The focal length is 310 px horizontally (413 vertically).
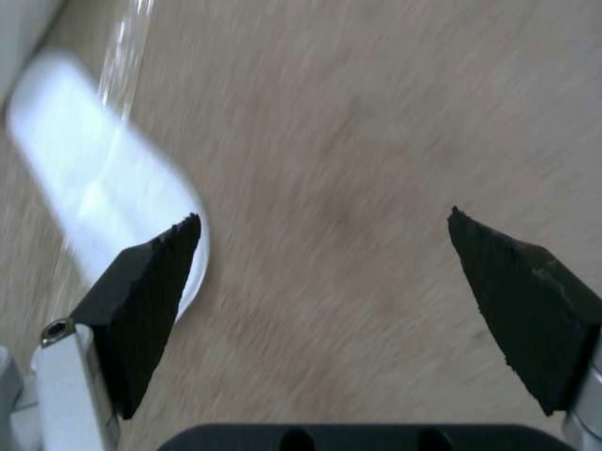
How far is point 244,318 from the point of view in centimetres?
26.7

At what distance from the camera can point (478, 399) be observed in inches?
9.68

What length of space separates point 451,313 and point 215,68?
28.8 centimetres

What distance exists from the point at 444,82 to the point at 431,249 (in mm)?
128

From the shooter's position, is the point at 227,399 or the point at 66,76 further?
the point at 66,76

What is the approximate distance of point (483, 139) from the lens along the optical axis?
28.8 centimetres

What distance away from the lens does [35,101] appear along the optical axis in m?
0.314

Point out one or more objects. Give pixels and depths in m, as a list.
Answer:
- floor slipper [101, 182]: 0.289 m

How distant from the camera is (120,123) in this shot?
0.302 m

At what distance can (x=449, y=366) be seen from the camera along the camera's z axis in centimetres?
25.2

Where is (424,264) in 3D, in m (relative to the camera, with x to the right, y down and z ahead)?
(0.108, 0.027, 0.269)

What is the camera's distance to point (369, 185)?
0.285m

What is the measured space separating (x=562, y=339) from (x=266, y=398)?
0.726 ft

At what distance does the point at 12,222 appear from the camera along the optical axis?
0.295 meters

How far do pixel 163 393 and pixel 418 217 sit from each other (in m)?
0.252

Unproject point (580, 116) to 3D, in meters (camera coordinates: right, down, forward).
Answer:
(0.263, -0.075, 0.288)

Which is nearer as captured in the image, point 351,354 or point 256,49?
point 351,354
